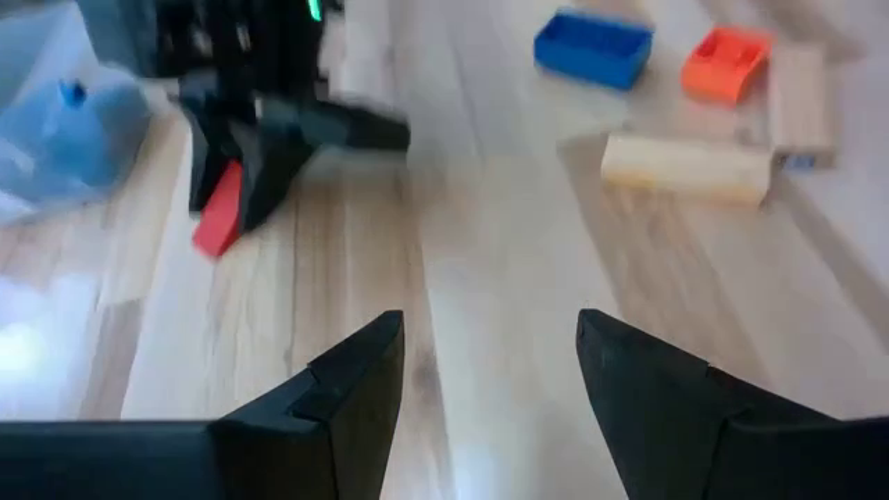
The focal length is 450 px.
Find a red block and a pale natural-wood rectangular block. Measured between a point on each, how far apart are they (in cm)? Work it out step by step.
Red block: at (214, 236), depth ≈ 28.0 cm
Pale natural-wood rectangular block: at (720, 171), depth ≈ 21.5 cm
Gap across the image ≈ 27.9 cm
Depth gap = 28.0 - 21.5 = 6.5 cm
Distance = √(gap across the image² + depth gap²) = √(27.9² + 6.5²) = 28.6 cm
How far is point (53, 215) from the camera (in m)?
0.339
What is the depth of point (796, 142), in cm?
21.3
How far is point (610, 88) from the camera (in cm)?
27.7
